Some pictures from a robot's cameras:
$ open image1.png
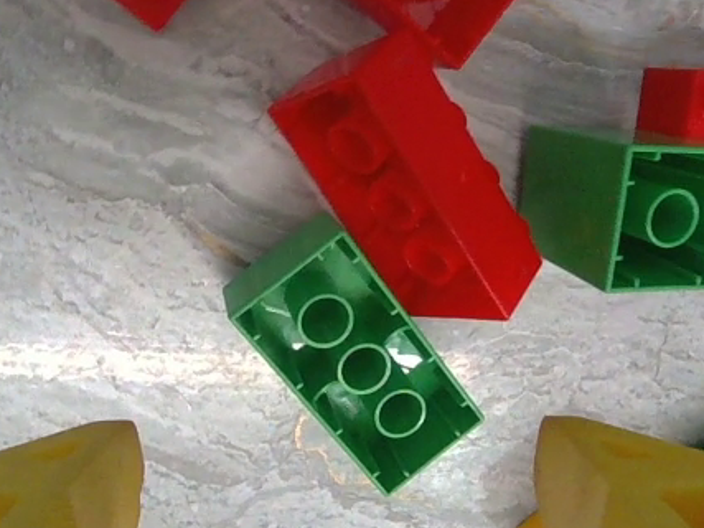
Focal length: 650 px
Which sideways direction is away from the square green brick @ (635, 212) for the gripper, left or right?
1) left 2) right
1)

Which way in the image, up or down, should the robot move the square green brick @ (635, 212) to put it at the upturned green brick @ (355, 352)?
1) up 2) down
2)

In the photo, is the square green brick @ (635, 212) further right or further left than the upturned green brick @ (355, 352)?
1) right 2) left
1)

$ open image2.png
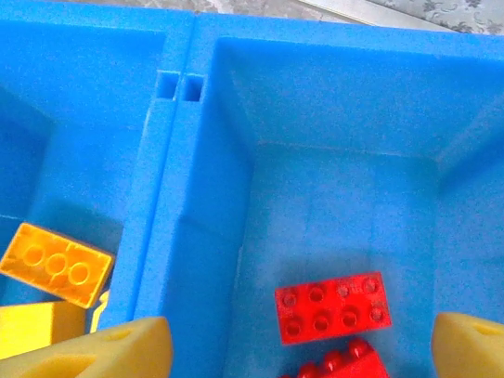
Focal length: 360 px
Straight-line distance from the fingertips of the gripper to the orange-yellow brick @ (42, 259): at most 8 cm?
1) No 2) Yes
1)

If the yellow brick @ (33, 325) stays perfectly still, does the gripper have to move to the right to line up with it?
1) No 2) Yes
1)

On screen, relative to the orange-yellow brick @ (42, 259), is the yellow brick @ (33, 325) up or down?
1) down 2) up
1)

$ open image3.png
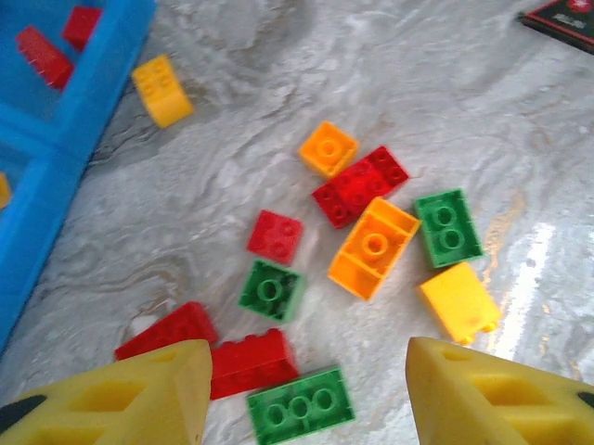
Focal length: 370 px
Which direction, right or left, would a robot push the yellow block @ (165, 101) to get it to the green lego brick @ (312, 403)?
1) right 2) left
1)

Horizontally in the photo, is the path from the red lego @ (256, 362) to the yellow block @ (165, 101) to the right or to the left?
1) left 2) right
1)

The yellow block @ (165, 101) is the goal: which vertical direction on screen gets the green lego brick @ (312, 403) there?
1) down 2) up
2)

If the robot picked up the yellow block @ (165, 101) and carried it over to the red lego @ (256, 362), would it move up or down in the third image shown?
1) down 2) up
1)

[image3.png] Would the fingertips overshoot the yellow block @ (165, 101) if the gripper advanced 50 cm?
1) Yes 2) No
1)

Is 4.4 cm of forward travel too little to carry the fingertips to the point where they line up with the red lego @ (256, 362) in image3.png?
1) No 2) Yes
2)

